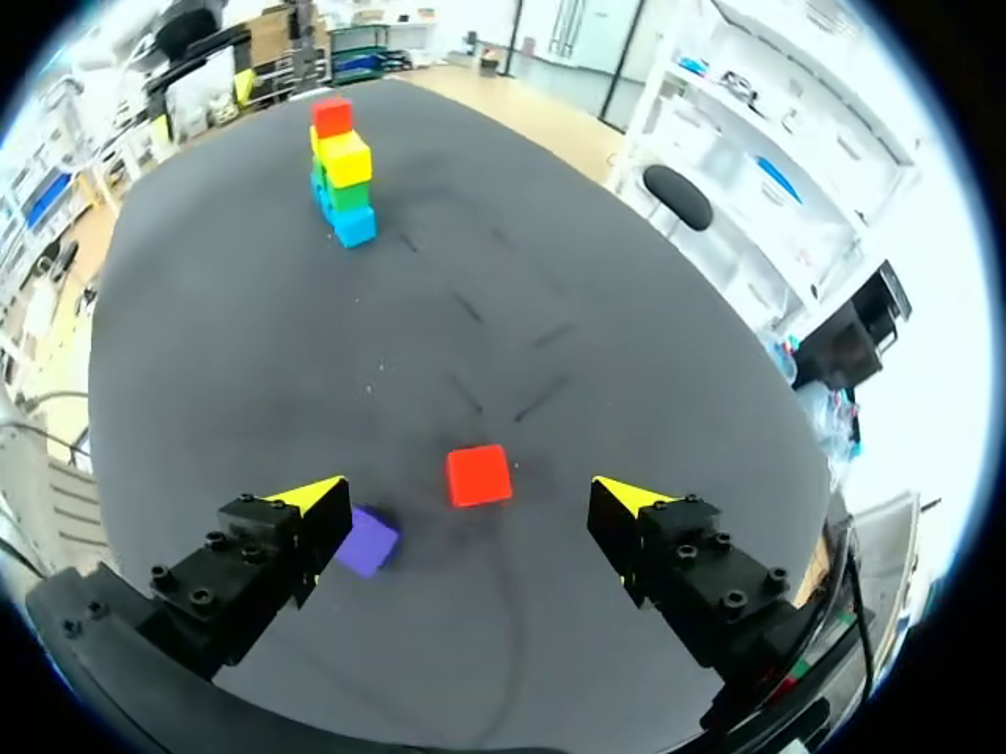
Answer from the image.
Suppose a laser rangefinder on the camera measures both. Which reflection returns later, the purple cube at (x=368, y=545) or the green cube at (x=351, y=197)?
the green cube
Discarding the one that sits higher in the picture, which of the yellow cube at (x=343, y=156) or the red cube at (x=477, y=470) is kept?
the red cube
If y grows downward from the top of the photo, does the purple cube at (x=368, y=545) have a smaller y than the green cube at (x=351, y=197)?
no
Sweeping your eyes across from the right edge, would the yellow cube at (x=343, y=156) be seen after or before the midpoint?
after
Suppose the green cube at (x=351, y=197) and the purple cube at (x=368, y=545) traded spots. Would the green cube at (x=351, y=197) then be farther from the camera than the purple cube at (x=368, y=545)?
no
